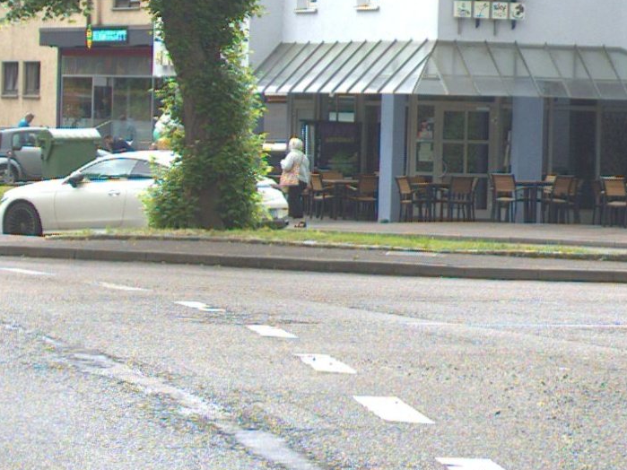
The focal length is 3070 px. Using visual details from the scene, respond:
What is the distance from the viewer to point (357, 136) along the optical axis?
63.2m

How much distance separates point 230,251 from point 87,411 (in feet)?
59.7

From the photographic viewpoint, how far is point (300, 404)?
16.5 meters

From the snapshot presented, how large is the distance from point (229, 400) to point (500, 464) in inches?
121

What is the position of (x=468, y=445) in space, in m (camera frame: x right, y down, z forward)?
(0.73, 0.99, 14.54)

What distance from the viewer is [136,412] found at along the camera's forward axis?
15.8m

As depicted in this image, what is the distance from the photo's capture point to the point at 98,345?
20231mm

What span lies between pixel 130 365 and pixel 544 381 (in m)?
2.47

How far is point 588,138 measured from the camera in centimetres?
6562

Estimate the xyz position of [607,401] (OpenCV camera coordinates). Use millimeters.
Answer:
(1649, 923, 17204)

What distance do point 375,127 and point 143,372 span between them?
45.3 m

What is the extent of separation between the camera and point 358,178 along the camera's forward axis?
6030cm

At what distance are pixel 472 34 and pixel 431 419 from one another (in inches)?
1616

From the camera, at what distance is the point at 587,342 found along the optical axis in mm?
22370

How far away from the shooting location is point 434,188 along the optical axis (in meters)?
57.6

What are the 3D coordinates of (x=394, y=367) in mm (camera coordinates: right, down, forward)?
(502, 821, 19165)

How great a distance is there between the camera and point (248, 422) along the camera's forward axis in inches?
601
